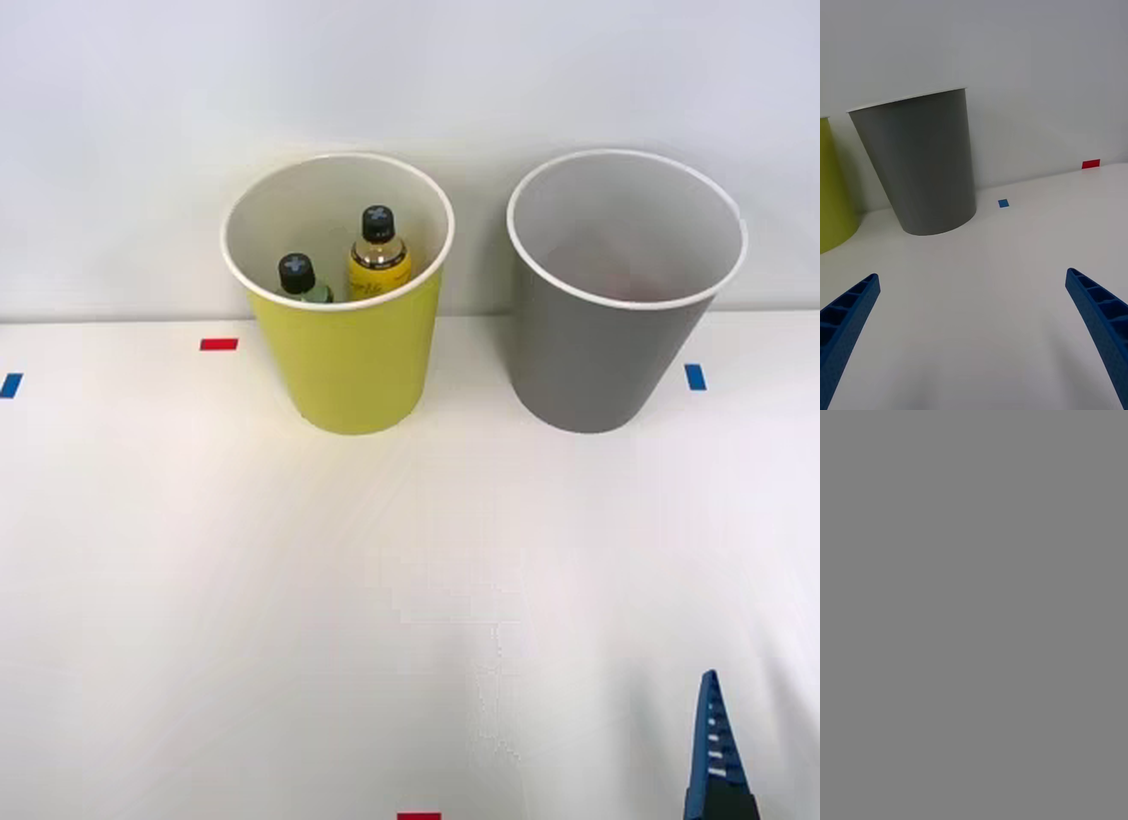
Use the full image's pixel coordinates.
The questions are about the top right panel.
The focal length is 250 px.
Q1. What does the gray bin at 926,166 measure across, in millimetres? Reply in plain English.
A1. Side to side, the width of the gray bin at 926,166 is about 167 millimetres.

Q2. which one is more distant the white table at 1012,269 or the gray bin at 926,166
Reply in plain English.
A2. Between the white table at 1012,269 and the gray bin at 926,166, the object deeper in the scene is the gray bin.

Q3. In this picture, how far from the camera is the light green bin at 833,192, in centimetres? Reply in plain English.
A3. Looking through the camera, the light green bin at 833,192 is about 46.1 centimetres away.

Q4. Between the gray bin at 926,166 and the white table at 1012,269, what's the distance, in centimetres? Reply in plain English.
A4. Going straight from the gray bin at 926,166 to the white table at 1012,269 covers 20.1 centimetres.

